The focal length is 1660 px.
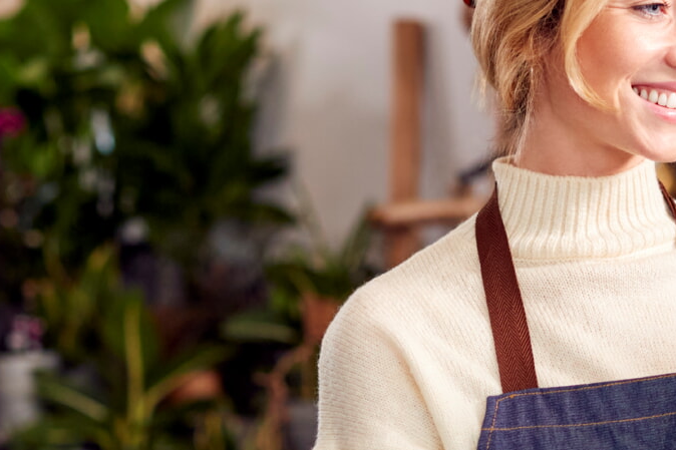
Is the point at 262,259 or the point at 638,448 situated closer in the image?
the point at 638,448

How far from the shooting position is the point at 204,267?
444 centimetres

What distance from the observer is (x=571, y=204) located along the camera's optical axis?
1446mm

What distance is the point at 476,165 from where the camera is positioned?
12.2ft

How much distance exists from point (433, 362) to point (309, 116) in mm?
3173

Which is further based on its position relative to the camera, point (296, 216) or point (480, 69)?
point (296, 216)

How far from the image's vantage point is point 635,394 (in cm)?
137

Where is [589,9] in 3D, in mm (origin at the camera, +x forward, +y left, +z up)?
(1297, -196, 168)

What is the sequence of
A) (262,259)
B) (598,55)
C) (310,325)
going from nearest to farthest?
1. (598,55)
2. (310,325)
3. (262,259)

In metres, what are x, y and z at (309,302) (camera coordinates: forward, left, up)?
(3.64, 0.06, -0.17)

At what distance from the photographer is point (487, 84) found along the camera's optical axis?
150 centimetres

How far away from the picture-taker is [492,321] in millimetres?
1395

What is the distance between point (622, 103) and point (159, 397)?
2716 millimetres

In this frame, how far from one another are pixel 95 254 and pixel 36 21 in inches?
27.1

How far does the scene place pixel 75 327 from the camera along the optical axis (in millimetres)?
4246

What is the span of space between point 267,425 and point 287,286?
45 cm

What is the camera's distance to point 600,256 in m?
1.44

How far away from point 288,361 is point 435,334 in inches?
88.0

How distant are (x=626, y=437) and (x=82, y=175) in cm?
348

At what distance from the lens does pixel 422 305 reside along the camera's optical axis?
4.61 feet

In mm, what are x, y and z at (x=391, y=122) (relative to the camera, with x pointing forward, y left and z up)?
(4056, -131, 248)

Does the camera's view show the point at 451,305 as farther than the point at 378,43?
No

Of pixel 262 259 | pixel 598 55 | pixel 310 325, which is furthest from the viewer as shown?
pixel 262 259
